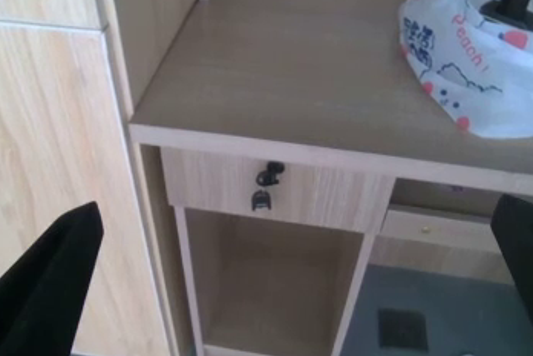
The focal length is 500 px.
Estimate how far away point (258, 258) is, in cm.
104.6
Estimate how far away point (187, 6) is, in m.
0.683
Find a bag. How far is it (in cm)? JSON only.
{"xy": [512, 80], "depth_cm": 50.7}
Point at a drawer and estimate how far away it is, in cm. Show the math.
Position in the image: (325, 197)
Edges: (165, 175), (387, 206)
Apparent size = sqrt((387 - 165)**2 + (206 - 175)**2) = 224 px
Physical size ~ 26.4 cm
Distance from the camera = focal length * physical size / apparent size = 500 * 26.4 / 224 = 58.9 cm
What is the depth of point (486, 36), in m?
0.512
